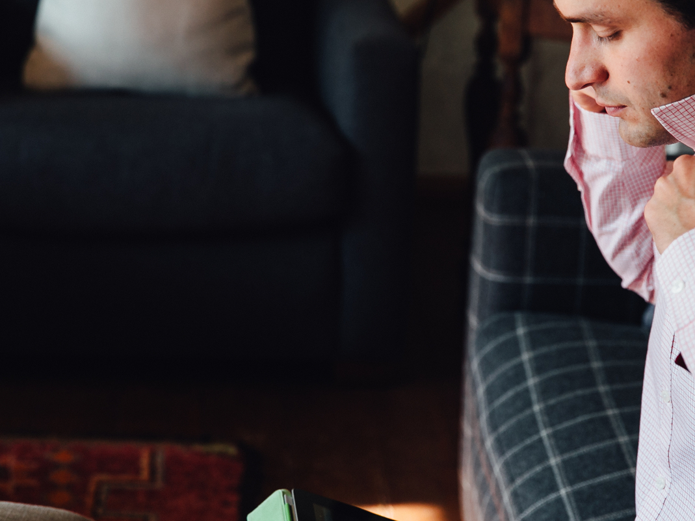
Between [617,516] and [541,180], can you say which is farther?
[541,180]

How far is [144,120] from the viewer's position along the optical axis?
1897mm

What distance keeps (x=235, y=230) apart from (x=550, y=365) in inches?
28.5

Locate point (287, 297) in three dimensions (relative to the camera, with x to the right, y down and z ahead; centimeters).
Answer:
(-11, 7, 198)

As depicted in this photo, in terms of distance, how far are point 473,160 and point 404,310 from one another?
62 cm

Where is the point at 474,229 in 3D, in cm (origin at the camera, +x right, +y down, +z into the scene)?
(17, -4, 154)

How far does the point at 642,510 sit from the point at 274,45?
1.62 m

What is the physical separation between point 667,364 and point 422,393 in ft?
4.09

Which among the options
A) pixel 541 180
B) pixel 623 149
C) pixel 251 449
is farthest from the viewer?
pixel 251 449

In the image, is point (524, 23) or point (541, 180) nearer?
point (541, 180)

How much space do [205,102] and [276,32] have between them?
400 millimetres

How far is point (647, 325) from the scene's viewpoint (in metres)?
1.45

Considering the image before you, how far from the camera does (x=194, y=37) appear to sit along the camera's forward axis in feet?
6.88

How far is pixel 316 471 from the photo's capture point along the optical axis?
1822 millimetres

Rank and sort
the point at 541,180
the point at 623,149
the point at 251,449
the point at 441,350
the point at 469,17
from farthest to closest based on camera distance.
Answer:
the point at 469,17
the point at 441,350
the point at 251,449
the point at 541,180
the point at 623,149

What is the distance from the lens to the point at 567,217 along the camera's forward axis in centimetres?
146

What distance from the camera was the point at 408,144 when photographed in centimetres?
194

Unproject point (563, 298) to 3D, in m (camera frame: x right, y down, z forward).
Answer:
(0.29, 0.05, 1.50)

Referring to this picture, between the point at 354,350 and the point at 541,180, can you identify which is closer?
the point at 541,180

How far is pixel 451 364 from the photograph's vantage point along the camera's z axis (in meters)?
2.19

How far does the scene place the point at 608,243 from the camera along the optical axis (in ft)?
3.58

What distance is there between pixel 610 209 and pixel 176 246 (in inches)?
39.6

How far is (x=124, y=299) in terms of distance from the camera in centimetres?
195
